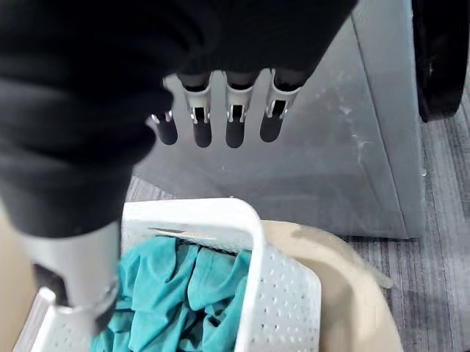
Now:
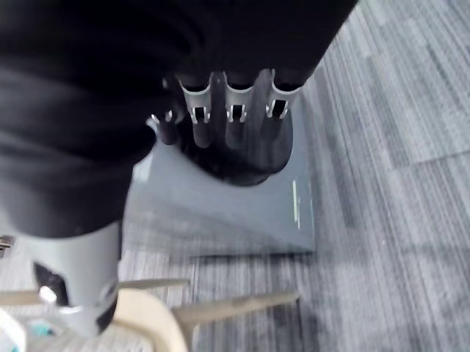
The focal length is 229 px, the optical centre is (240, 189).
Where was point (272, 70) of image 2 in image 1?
on the gripper
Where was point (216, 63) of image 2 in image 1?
on the gripper
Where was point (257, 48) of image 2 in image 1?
on the gripper
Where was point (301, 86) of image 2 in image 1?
on the gripper
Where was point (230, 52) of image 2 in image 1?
on the gripper
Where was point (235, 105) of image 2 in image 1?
on the gripper
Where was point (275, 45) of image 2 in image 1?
on the gripper
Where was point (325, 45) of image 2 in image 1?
on the gripper
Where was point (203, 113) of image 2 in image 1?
on the gripper
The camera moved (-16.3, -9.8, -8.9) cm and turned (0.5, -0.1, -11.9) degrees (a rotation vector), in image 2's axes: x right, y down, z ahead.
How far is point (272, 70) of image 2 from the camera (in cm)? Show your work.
Match in image 1: it moves with the camera, so can't triangulate
Estimated depth ≈ 7.2 cm
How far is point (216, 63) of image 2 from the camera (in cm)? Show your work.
Match in image 1: it moves with the camera, so can't triangulate
Estimated depth ≈ 7.5 cm
